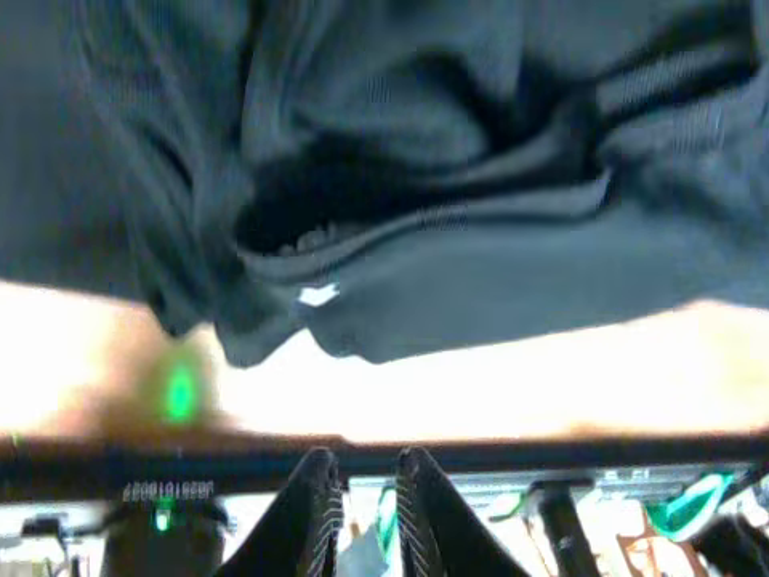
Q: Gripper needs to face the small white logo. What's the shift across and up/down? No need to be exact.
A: Approximately 15 millimeters left and 4 millimeters up.
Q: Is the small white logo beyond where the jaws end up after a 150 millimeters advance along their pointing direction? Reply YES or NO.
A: NO
